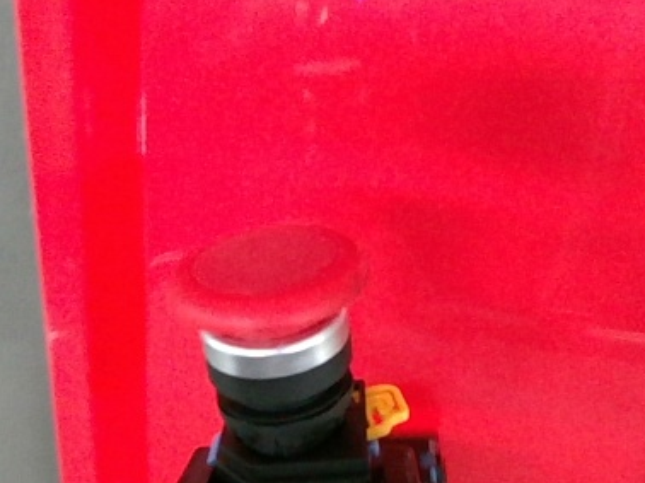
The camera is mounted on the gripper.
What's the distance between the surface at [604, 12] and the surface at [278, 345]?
About 14.1 cm
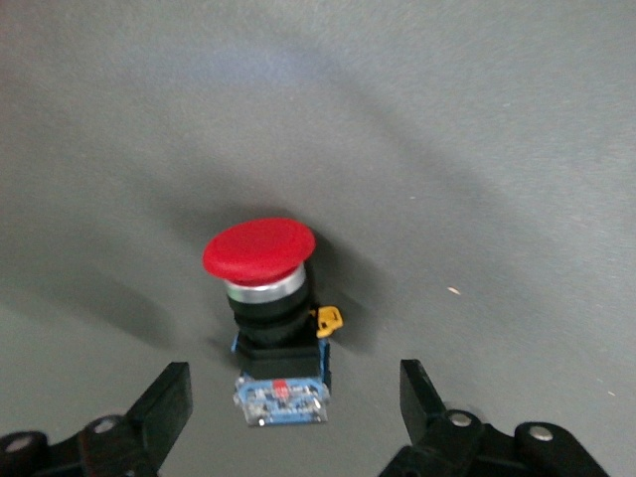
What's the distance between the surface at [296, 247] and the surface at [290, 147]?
About 3.7 cm
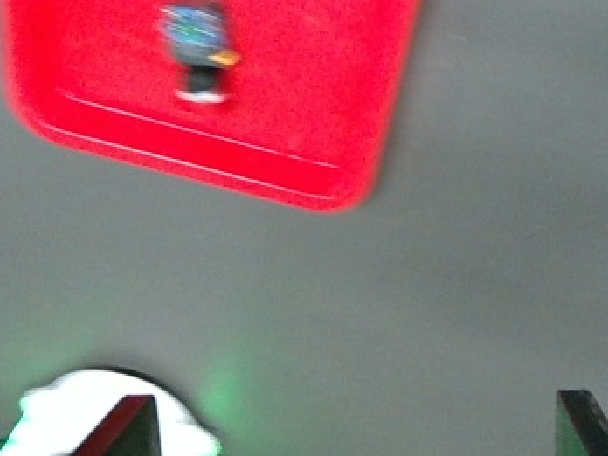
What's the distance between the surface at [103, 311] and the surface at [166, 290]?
About 7.1 cm
